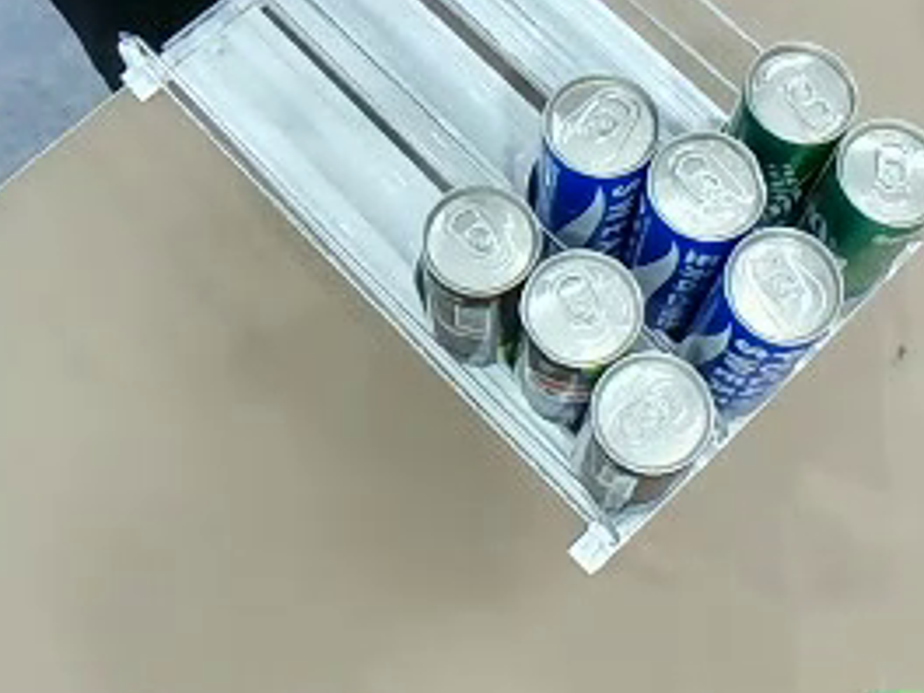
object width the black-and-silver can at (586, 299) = 4.7 cm
